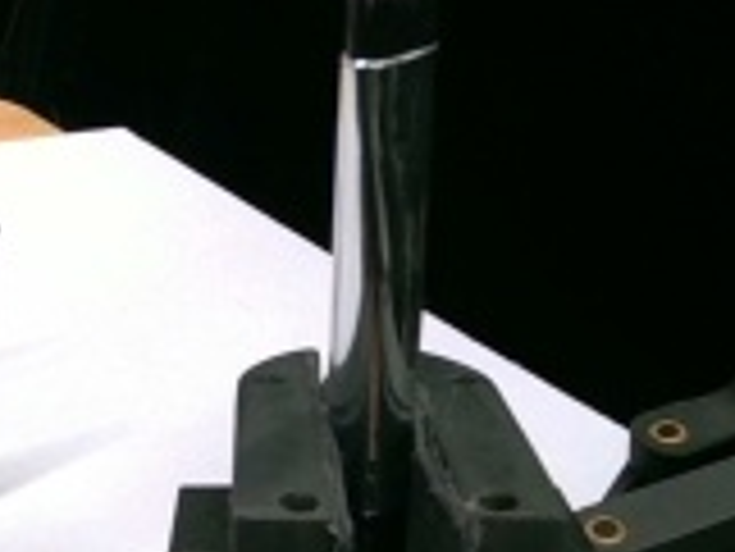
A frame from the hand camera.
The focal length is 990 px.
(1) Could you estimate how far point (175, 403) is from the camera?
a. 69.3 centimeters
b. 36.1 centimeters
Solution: b.
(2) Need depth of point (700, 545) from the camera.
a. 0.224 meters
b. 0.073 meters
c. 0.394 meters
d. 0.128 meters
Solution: d.
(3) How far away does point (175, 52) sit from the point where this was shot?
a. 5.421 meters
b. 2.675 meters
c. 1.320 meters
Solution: c.
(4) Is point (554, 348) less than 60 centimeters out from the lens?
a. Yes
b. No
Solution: b.
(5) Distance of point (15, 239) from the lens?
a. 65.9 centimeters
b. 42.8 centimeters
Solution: b.
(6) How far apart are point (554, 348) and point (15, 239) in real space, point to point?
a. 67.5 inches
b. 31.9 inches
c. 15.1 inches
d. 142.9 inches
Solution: b.
